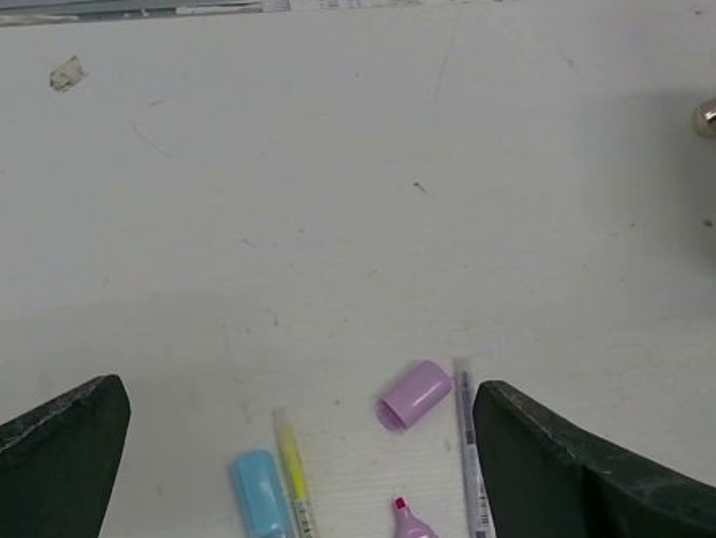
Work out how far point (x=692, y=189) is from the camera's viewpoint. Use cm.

47.7 cm

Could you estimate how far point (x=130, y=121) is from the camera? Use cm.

45.1 cm

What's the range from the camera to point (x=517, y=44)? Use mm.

524 mm

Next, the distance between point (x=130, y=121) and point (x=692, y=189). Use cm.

40.5 cm

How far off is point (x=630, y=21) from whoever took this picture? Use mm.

548 mm

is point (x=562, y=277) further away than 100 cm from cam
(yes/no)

no

